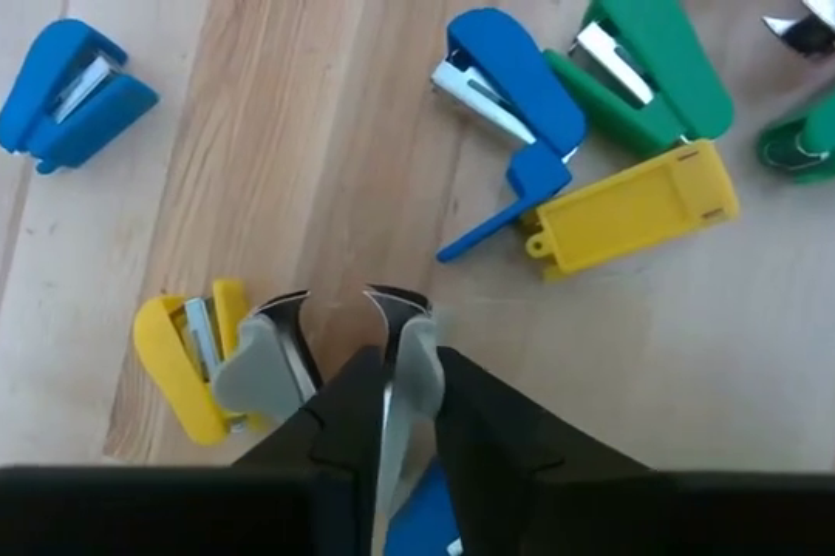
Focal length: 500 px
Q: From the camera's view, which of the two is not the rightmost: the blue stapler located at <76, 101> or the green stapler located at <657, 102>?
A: the blue stapler
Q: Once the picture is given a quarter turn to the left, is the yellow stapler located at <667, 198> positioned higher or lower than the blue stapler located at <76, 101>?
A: higher
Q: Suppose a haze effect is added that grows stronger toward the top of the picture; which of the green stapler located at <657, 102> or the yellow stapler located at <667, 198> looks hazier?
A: the green stapler
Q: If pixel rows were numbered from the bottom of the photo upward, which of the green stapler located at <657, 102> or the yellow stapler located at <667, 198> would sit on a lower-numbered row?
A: the yellow stapler
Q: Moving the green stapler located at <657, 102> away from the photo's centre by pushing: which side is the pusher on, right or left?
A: left
